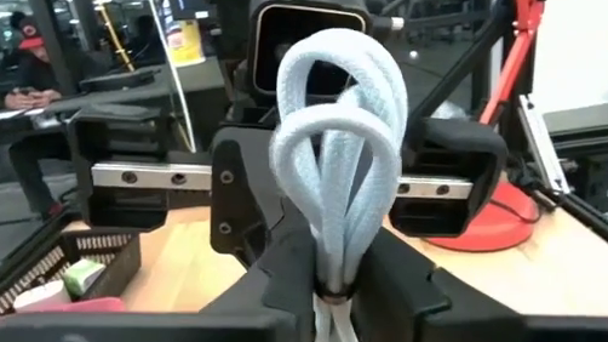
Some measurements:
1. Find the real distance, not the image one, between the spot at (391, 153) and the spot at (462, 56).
22.4 inches
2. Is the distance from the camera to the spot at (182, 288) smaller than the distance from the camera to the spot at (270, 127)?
no
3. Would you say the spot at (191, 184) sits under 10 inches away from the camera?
yes
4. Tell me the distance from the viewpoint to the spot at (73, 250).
19.3 inches
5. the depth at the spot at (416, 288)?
2.6 inches
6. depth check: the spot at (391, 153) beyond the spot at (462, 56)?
no
